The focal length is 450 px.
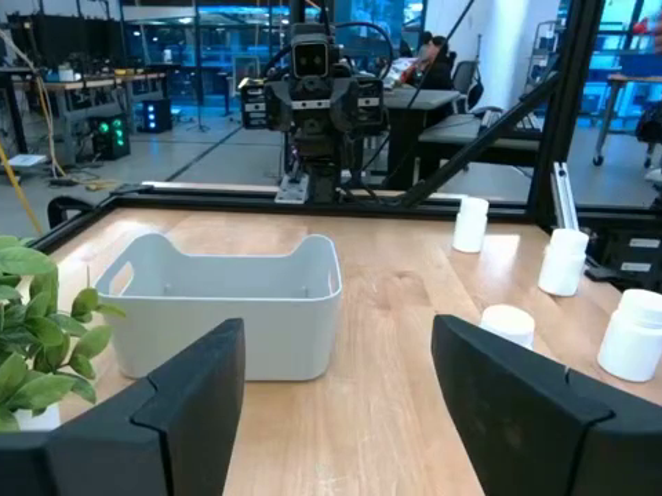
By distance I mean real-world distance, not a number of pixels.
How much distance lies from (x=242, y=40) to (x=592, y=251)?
4372mm

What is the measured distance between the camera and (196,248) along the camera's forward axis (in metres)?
0.608

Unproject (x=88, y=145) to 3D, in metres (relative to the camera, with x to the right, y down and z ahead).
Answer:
(-2.498, -1.061, 4.408)

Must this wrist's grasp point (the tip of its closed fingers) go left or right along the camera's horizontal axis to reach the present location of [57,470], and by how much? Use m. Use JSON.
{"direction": "left", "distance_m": 0.024}

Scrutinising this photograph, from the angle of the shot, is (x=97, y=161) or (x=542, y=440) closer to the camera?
(x=542, y=440)

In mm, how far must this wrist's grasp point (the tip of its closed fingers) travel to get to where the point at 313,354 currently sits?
252

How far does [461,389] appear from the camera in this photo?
9.2 cm

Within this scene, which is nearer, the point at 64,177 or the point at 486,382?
the point at 486,382

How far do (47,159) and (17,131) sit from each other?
0.385m

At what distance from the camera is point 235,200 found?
2.531 feet

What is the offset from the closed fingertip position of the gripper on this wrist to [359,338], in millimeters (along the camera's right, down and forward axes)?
(25, 66, 318)

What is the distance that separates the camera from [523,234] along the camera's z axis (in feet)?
2.363

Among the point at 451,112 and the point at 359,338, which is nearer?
the point at 359,338

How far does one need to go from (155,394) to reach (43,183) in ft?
14.388

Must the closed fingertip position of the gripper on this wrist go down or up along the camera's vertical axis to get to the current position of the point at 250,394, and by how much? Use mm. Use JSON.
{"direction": "down", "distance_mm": 95}

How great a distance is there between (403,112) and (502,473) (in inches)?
47.95

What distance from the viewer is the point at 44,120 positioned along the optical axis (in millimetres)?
4105

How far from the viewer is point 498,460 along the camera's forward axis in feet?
0.262

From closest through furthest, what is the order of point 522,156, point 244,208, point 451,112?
point 244,208, point 522,156, point 451,112

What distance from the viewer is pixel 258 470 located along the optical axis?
0.918 ft

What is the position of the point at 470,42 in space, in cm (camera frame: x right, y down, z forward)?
(135.5, -200.9, 447.3)

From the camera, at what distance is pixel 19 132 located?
3.924m

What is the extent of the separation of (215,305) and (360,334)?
0.547ft

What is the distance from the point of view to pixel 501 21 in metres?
4.366

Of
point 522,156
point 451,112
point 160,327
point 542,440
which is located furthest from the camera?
point 451,112

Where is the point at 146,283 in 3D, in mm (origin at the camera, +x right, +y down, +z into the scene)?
(-184, 35, 431)

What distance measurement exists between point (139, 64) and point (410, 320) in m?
4.910
